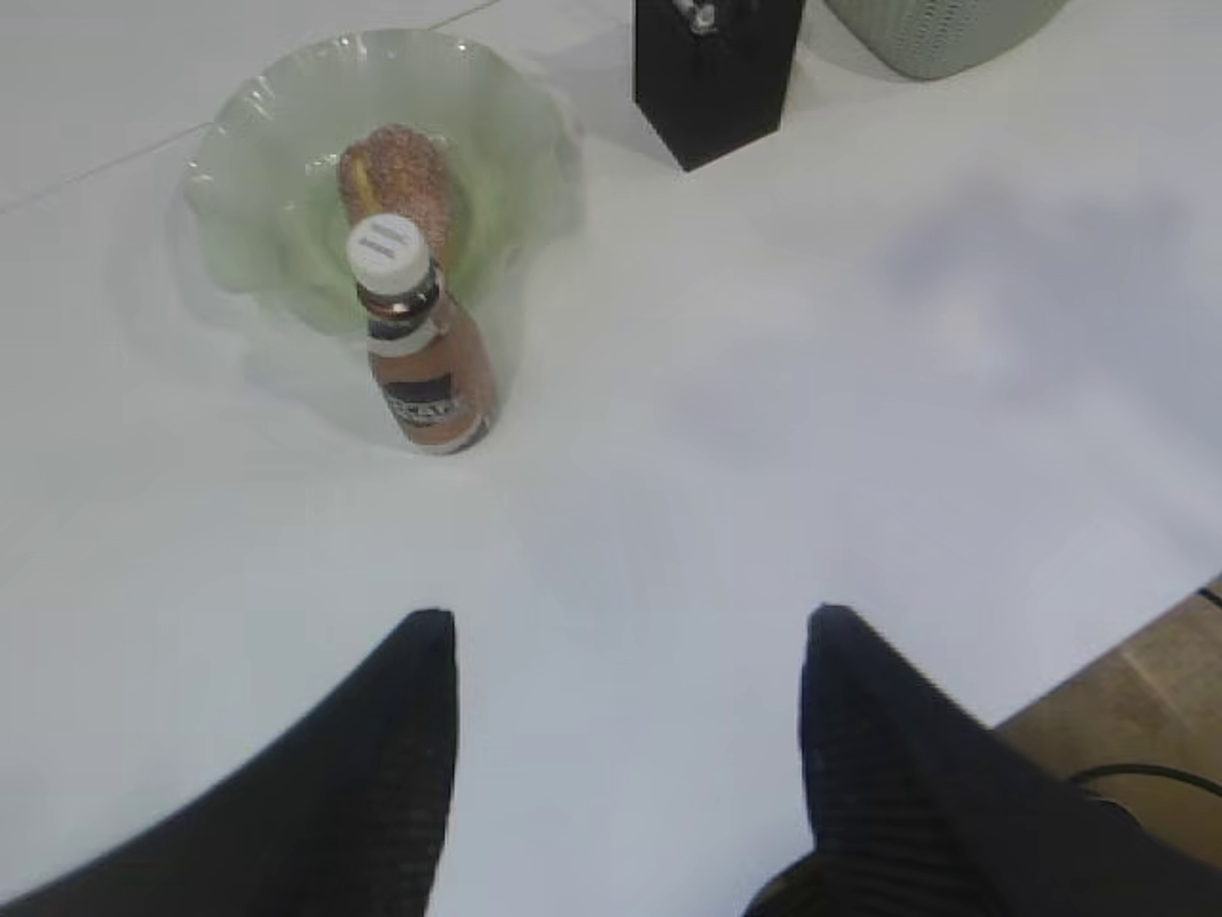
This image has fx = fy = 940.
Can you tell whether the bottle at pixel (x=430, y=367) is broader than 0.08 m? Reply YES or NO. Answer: NO
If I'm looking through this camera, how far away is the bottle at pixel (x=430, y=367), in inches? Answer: 17.6 in
